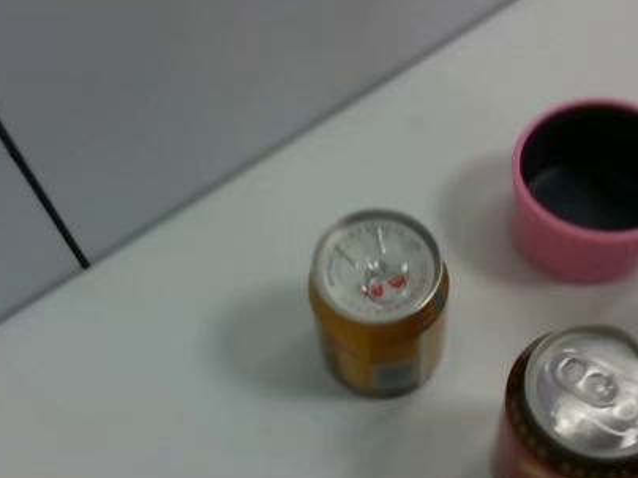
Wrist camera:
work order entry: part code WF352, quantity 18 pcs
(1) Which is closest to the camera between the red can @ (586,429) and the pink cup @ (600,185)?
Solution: red can
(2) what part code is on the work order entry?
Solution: the part code is WF352.
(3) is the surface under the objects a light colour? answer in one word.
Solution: yes
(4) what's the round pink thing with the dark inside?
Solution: it looks like a pink cup or bowl.
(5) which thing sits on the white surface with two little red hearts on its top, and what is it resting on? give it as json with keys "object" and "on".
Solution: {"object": "can", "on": "white surface"}
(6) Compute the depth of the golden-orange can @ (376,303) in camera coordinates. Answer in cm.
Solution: 41
